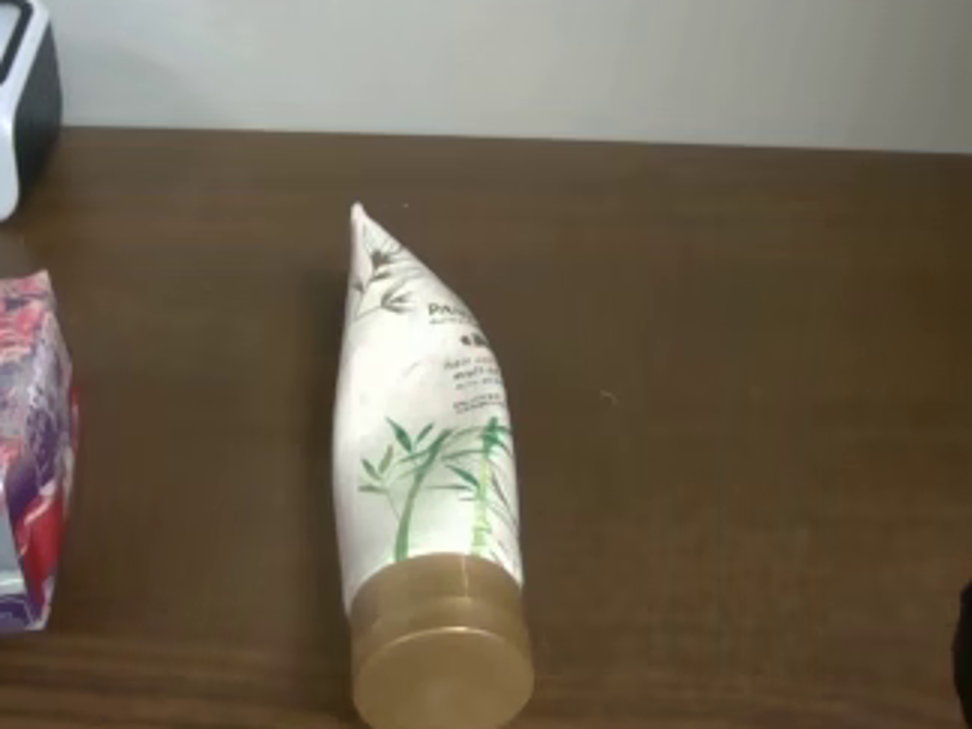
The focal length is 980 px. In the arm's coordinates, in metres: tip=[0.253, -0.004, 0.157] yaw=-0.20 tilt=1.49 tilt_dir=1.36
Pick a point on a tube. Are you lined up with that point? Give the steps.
Tube: pixel (427, 451)
Where the gripper would land, going straight down: below the picture
Error right in the picture ≈ -0.004 m
Error up in the picture ≈ 0.158 m
Picture right, in the arm's axes = (cos(yaw), sin(yaw)) = (cos(-0.20), sin(-0.20)) = (0.980, -0.199)
Picture up, in the arm's axes = (-sin(yaw), cos(yaw)) = (0.199, 0.980)
Move = error right * picture right + error up * picture up = -0.004 * (0.980, -0.199) + 0.158 * (0.199, 0.980) = (0.028, 0.156) m
New position = tip + move = (0.253, -0.004) + (0.028, 0.156) = (0.281, 0.152) m
Length of the move = sqrt(0.028^2 + 0.156^2) = 0.158 m
Lined up (within 0.02 m)? 0.158 >= 0.02, so no
